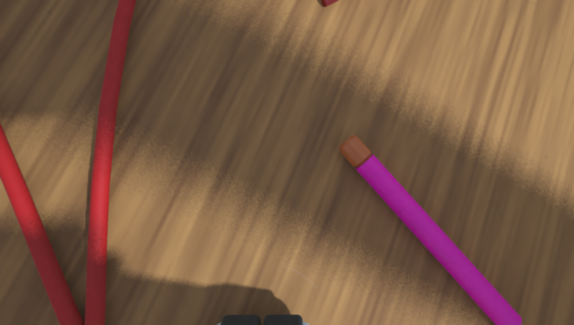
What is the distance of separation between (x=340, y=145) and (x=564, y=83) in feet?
0.293

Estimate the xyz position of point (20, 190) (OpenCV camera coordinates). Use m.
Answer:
(-0.073, 0.008, 0.098)

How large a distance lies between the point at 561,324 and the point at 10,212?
170 millimetres

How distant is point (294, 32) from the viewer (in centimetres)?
12.2

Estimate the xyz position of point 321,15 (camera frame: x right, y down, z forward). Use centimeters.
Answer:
(1.2, -5.1, 12.5)

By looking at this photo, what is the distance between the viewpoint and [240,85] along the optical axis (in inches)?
4.58

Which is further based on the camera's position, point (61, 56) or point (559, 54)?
point (559, 54)

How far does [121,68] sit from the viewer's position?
4.30 inches

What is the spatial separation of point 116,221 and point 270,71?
6.6 cm

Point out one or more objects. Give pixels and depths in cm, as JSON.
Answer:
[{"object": "pen", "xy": [429, 233], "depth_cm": 10.8}]

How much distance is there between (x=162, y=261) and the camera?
0.339 ft

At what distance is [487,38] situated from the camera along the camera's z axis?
132 mm

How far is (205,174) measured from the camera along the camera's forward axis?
10.9 cm

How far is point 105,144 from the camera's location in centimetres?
10.3

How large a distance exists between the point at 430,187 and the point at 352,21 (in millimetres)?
63

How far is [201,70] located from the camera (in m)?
0.116
